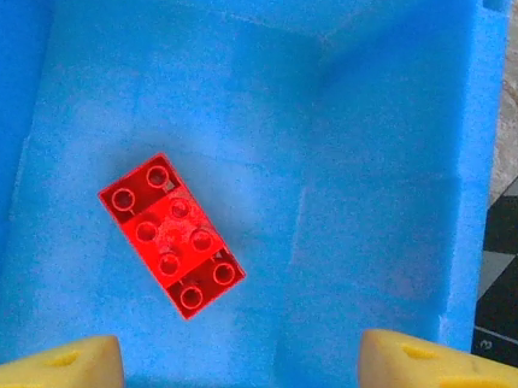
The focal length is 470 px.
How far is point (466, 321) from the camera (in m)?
0.12
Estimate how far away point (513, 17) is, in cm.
26.9
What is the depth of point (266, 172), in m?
0.22
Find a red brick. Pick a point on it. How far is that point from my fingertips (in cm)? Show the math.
Where the fingertips would meet: pixel (241, 355), depth ≈ 9.3 cm
Red brick: pixel (174, 235), depth ≈ 19.2 cm
Ahead = object depth − fingertip depth = 19.2 − 9.3 = 9.9 cm
Right of the fingertips ≈ -2.7 cm
Down from the fingertips ≈ -1.2 cm
Distance = √(ahead² + right² + down²) = √(9.9² + (-2.7)² + (-1.2)²) = 10.3 cm
